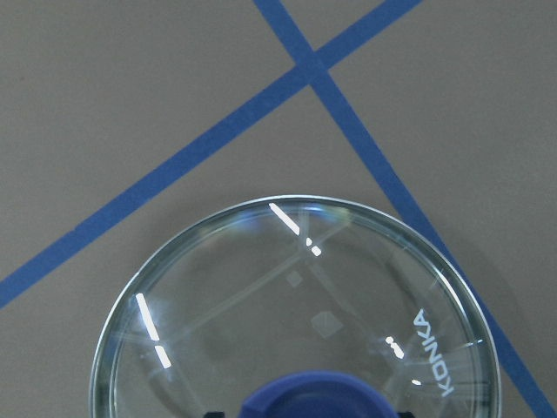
Is the point at (496, 186) nearer than 0.3 m to the camera or not? Write 1 for yes and 0 for no.
1
How far is the point at (266, 72) from where the picture was taken, in m? Just the number.
0.188
Next, the distance between the point at (430, 30) and the point at (443, 374). Use m. Just the number.
0.167
Estimate, in the real 3D scene, the distance from the point at (496, 186) to the point at (266, 72). Use m. Just the number.
0.126
I need the actual distance from the point at (46, 309) to the point at (271, 280), not the on-screen one. Use m. Just the number.
0.110
Say the depth of the point at (443, 374). Use m. Just the number.
0.200
Camera-to-point at (271, 280) range, in m? Just the number.
0.196
